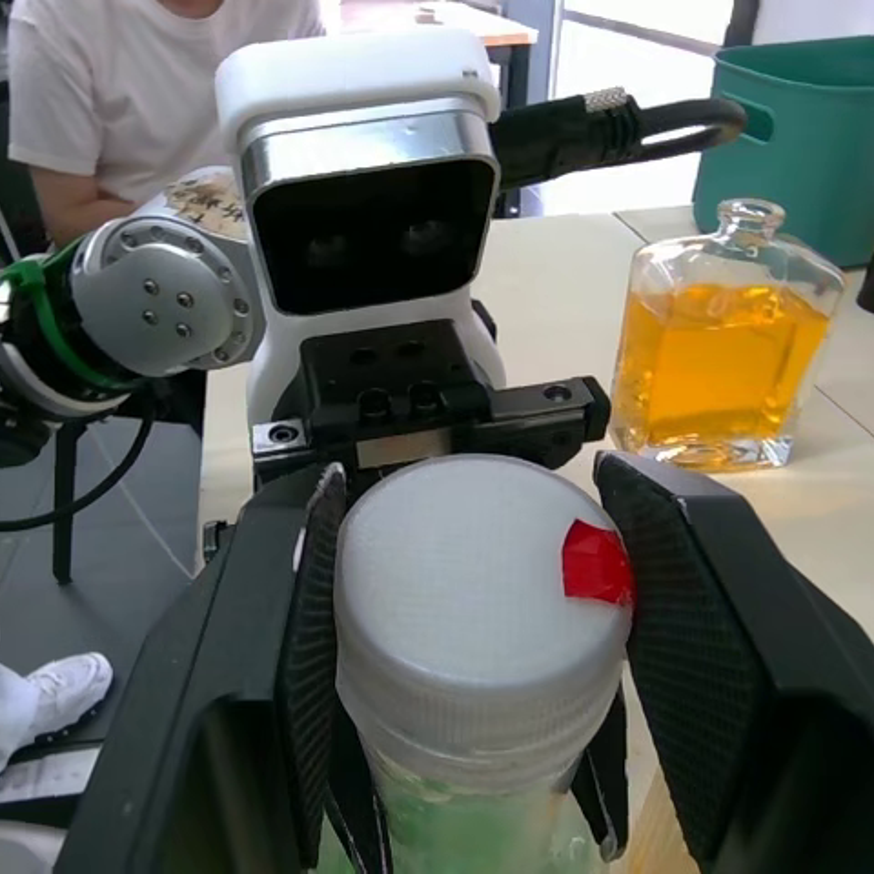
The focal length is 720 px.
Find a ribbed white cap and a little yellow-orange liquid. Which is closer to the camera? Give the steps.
Ribbed white cap: at (479, 678), depth ≈ 7.4 cm
Little yellow-orange liquid: at (714, 355), depth ≈ 35.5 cm
Comparison: 7.4 < 35.5
Closer: ribbed white cap
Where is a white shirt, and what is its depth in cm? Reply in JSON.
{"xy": [115, 104], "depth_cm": 89.2}
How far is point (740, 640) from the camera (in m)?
0.06
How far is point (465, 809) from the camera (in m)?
0.10
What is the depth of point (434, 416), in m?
0.14
